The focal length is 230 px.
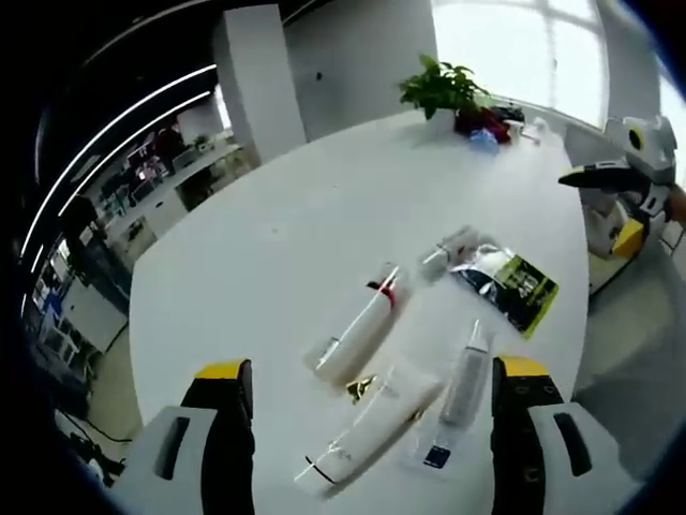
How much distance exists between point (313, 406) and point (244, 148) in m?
2.866

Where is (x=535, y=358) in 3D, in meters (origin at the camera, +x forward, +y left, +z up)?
(0.202, -0.207, -0.115)

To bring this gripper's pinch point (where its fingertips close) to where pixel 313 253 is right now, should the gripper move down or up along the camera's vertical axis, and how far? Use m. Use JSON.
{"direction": "up", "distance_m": 0.070}

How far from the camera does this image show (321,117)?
2636 mm

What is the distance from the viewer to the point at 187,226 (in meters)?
0.623

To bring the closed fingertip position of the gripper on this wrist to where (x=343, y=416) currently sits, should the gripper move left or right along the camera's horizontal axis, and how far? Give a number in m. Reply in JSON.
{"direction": "left", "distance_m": 0.021}

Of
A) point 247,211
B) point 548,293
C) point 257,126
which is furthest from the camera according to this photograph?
point 257,126

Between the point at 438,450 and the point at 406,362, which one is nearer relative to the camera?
the point at 438,450

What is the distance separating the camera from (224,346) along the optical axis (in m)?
0.283

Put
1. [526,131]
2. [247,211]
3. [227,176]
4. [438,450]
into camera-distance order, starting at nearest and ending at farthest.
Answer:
[438,450], [247,211], [526,131], [227,176]

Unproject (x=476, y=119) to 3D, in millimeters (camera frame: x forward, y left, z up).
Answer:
(731, -466, 609)

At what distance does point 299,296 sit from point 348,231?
16.0 cm

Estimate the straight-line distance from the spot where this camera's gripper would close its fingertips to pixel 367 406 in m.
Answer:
0.109

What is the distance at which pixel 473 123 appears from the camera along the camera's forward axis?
0.754 m

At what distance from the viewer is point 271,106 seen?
1.943 metres

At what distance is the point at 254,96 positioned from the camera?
1708 mm

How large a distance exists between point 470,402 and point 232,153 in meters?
2.429

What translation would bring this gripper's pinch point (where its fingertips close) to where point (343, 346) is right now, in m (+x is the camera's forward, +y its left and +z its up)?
(0.108, 0.021, -0.036)

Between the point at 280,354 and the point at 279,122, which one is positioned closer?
the point at 280,354

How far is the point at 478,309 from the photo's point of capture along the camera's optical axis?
0.269 metres

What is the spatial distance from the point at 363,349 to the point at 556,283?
31.1 cm

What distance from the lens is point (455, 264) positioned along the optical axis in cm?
32.2

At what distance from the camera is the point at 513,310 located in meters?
0.252

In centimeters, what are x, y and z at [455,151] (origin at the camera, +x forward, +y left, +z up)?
(66.8, -30.6, 38.6)

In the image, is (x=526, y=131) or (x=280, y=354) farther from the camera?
(x=526, y=131)

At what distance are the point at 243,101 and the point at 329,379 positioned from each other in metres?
2.625

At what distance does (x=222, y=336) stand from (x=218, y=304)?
7.5 centimetres
